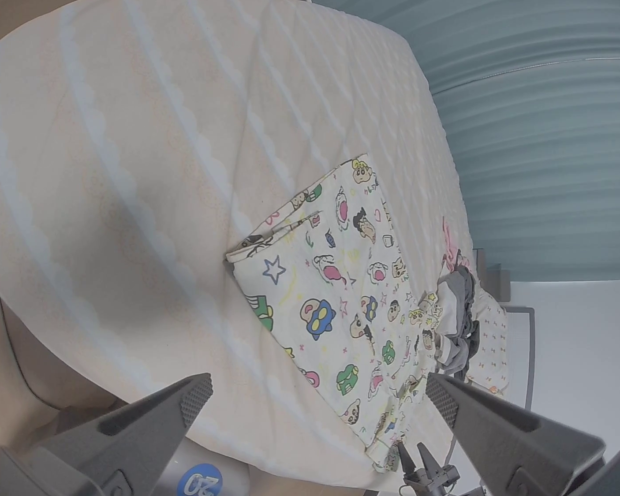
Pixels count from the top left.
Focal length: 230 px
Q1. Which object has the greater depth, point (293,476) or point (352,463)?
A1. point (352,463)

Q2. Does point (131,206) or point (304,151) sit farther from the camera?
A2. point (304,151)

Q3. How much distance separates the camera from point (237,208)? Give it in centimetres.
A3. 21.5

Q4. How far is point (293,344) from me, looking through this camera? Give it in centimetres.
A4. 23.0

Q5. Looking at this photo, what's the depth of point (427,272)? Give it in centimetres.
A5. 58.6

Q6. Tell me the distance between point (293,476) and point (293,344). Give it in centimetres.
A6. 22.5

